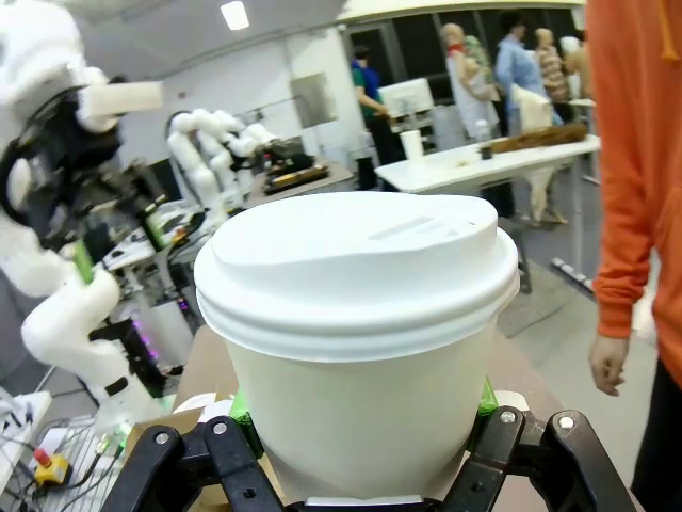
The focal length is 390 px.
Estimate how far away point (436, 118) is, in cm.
435.7
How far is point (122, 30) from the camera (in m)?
2.743
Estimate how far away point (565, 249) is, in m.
2.533
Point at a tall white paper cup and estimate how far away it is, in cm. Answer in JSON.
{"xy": [410, 139], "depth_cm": 188.7}
